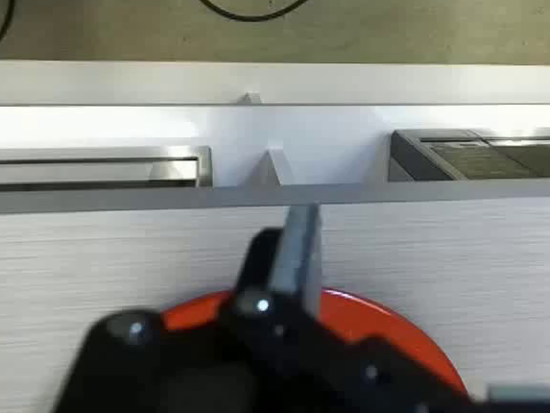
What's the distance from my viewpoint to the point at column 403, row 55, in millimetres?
Approx. 1281 mm
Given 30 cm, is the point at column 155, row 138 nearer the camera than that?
No
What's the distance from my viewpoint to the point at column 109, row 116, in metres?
Approx. 0.747 m
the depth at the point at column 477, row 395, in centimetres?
Approx. 44.6 cm
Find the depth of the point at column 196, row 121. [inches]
Approx. 29.9 in
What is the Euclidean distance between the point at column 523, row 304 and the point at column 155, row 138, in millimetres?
Approx. 452 mm
